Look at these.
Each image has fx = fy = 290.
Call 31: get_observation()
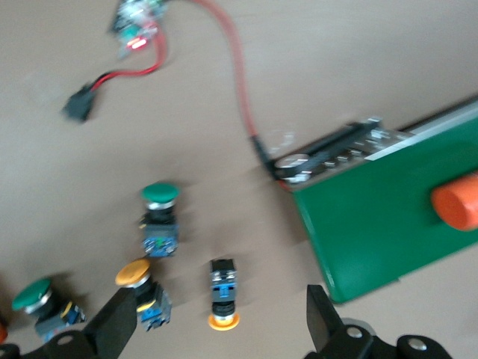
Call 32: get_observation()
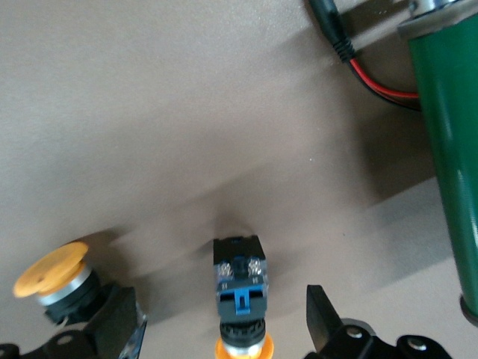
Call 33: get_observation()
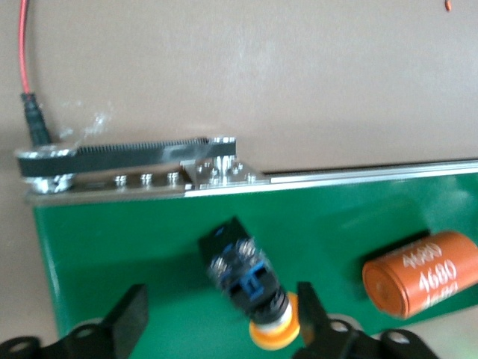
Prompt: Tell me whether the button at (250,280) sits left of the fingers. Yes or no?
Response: No.

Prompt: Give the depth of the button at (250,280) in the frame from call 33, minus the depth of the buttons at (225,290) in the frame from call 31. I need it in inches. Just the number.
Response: -6.6

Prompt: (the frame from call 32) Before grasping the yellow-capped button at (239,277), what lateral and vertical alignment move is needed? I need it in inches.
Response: right 0.4, up 0.4

